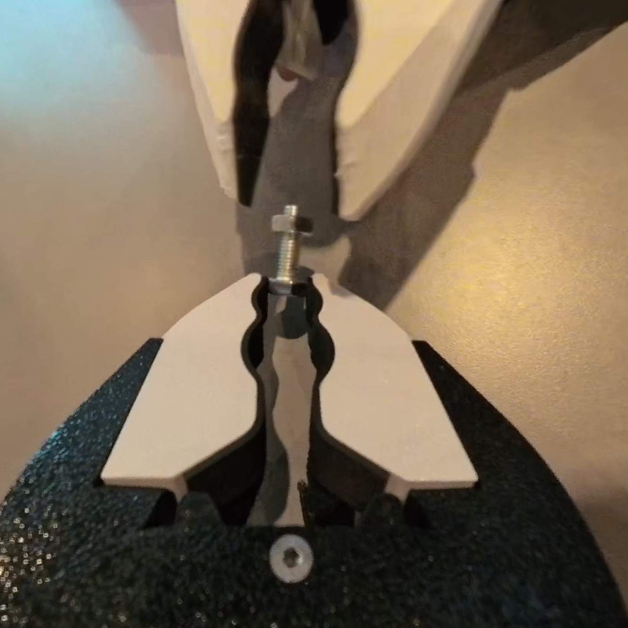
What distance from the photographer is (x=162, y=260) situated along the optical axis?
174mm

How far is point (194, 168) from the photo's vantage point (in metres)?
0.185

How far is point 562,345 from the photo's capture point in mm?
125

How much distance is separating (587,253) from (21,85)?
0.359m

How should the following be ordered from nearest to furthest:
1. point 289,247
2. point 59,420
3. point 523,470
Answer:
1. point 523,470
2. point 289,247
3. point 59,420

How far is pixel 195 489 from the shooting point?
64 millimetres

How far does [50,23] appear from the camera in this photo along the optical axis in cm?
26.0

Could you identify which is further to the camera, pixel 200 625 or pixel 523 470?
pixel 523 470

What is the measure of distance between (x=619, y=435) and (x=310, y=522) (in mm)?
99

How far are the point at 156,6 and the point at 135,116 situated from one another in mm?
91

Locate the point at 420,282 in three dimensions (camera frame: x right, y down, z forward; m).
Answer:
(0.040, -0.012, 0.141)

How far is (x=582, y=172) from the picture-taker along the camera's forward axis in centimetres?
13.7

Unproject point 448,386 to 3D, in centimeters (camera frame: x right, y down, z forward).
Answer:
(3.0, 1.6, 8.5)

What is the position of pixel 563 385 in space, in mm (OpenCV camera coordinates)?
(78, 22, 122)

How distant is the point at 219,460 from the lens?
66 mm

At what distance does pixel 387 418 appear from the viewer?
76mm

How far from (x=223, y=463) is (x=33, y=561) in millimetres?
30

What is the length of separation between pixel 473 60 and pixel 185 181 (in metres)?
0.143

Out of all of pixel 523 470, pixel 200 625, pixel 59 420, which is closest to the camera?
pixel 200 625

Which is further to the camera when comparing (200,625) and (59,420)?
(59,420)

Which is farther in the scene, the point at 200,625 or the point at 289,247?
the point at 289,247

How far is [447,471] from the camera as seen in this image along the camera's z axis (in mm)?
67
